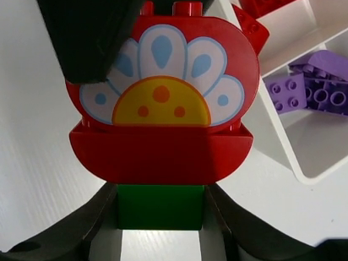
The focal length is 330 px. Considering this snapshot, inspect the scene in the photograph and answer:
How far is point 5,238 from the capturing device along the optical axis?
11.57 inches

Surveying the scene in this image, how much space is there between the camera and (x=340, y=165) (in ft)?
0.877

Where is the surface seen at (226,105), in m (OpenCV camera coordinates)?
(0.017, -0.008, 0.109)

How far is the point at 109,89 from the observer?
0.346 ft

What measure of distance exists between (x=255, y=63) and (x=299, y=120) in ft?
0.887

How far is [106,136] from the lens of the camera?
0.110 m

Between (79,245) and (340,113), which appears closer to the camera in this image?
(79,245)

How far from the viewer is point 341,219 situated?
15.30 inches

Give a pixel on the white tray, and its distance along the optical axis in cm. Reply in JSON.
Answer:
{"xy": [304, 173], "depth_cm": 26.7}

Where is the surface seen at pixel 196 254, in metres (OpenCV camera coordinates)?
(0.023, 0.130, 0.345)

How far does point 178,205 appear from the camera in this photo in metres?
0.121

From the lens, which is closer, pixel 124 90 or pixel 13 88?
pixel 124 90

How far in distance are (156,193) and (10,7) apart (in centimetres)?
23.8

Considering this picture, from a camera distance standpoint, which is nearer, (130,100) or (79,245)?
(79,245)

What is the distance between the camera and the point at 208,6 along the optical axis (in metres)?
0.135

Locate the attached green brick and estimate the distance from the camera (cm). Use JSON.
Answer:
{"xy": [160, 207], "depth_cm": 12.1}

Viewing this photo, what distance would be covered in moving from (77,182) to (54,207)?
0.100 feet

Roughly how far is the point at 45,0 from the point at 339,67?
0.304 meters

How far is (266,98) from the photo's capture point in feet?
0.795
